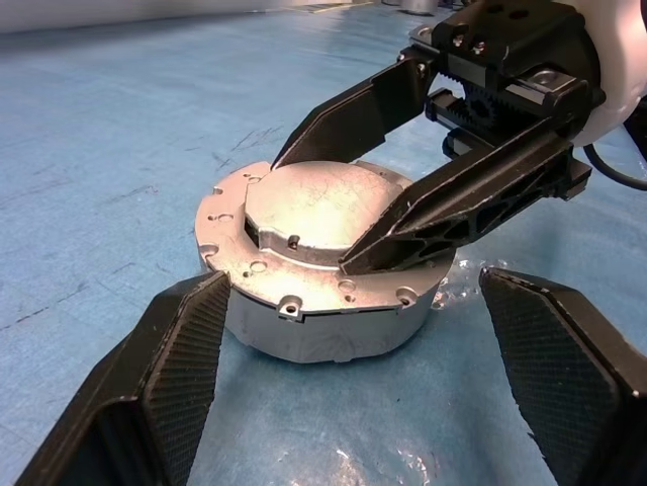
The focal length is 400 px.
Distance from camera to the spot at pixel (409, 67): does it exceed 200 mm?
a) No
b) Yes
a
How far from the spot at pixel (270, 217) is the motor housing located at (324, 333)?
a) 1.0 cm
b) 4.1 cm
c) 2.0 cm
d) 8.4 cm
b
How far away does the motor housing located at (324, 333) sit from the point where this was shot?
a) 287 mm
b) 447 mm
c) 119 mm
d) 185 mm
c
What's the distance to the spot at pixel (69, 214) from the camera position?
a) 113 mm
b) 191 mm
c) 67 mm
b
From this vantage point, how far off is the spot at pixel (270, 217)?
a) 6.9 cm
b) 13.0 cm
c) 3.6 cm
b
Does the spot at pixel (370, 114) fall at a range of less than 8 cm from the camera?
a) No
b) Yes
a
